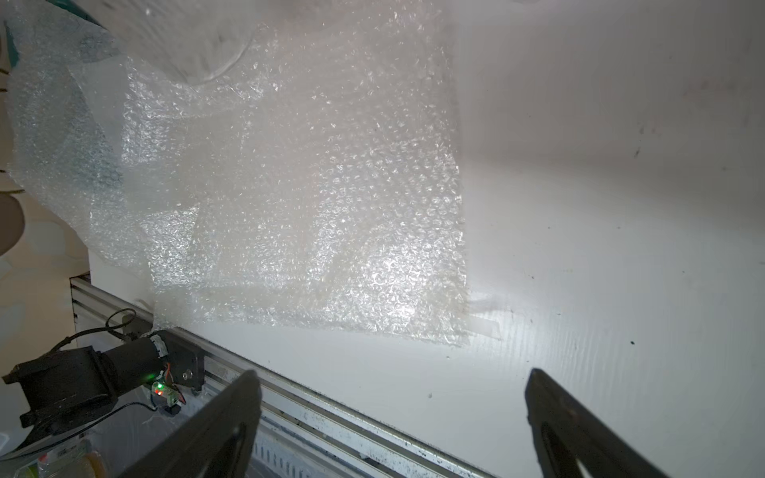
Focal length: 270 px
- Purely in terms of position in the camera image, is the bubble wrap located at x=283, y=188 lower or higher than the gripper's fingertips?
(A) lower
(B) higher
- B
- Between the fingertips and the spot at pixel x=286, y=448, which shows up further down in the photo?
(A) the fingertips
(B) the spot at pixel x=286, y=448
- B
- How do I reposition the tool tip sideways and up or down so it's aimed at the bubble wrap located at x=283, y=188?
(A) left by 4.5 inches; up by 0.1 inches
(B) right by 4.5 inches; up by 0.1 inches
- A
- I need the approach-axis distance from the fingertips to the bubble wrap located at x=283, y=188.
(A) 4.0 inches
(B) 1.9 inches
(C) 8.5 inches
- C
